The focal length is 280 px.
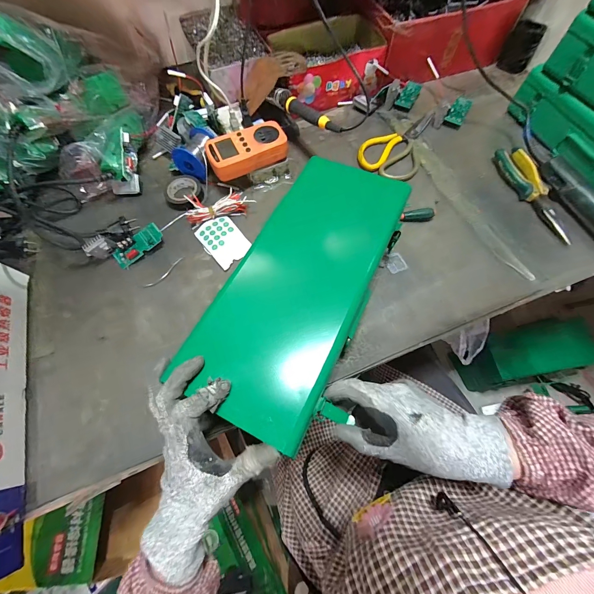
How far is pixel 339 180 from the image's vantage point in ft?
1.271

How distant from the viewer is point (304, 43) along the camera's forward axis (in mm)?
576

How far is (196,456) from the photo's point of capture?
0.252m

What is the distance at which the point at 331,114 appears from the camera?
56.7 cm

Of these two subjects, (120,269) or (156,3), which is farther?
(156,3)

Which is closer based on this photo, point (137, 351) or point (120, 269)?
point (137, 351)

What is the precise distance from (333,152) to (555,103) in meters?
0.375

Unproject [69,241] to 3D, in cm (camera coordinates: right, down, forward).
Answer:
(-33.3, -8.1, 41.0)

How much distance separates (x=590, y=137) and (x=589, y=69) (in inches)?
3.75

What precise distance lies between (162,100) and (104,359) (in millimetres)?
520

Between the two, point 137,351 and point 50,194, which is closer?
point 137,351

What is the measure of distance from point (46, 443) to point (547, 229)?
761mm

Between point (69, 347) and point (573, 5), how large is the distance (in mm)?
1013

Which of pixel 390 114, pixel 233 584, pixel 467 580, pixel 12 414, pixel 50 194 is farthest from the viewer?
pixel 233 584

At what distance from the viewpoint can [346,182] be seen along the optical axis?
0.386 metres

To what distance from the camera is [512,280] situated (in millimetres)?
410

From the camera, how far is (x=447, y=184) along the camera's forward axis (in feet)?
1.581

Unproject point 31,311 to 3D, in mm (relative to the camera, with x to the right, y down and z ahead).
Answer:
(-385, 21, 406)

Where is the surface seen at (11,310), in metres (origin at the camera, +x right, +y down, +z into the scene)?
(-0.390, 0.019, 0.382)

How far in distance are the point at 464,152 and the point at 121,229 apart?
0.609 m

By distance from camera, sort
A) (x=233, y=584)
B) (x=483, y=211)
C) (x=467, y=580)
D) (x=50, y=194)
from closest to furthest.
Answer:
1. (x=467, y=580)
2. (x=483, y=211)
3. (x=50, y=194)
4. (x=233, y=584)

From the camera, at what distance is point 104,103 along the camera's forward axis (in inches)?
18.14

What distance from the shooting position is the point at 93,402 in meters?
0.356
